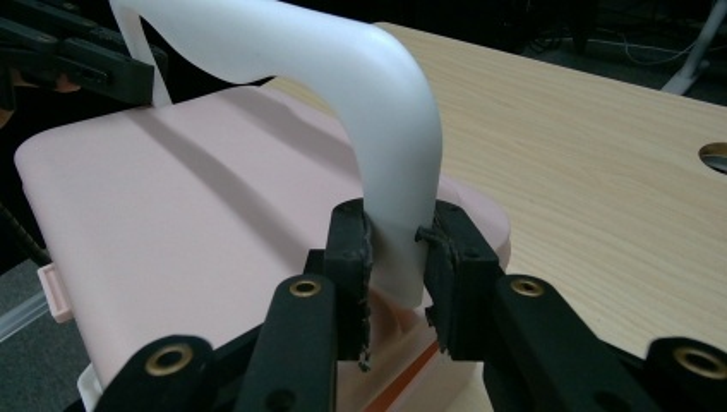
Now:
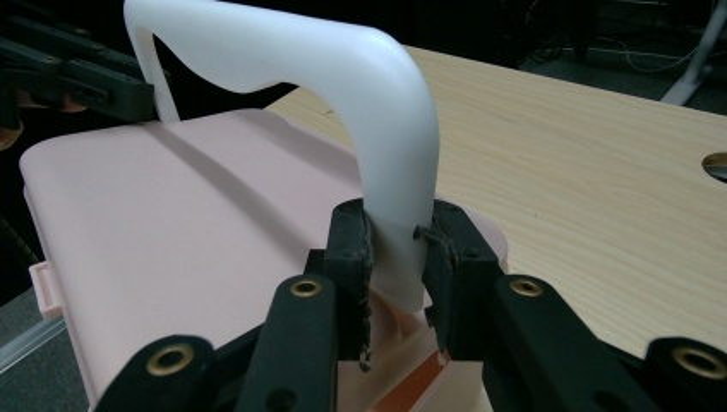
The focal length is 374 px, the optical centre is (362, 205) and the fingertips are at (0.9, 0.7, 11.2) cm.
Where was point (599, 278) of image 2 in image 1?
[592, 264]
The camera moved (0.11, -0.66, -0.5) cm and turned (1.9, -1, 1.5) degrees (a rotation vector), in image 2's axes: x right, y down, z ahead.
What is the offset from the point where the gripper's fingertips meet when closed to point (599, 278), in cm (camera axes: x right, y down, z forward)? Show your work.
Match in image 1: (592, 264)
Lens distortion: small
Corrected for the turn = (592, 264) rotated by (-1.9, 1, -1.5) degrees = (604, 271)
Shift in y = 271 − 278 = -7 px, too small to triangulate
Estimated depth ≈ 29.9 cm
Right of the camera ≈ 19.1 cm
Down from the camera ≈ 5.9 cm
From the fingertips = (right, down, depth) − fingertips = (19.1, 5.9, 29.9) − (0.9, 0.7, 11.2) = (18.2, 5.2, 18.7) cm
Between the fingers? no
